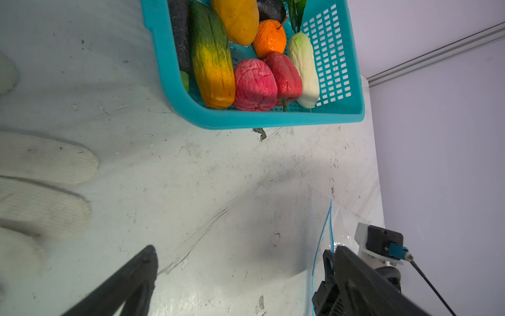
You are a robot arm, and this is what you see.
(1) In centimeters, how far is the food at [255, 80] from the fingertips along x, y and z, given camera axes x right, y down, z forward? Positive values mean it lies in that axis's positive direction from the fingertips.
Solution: (1.0, -13.7, 12.6)
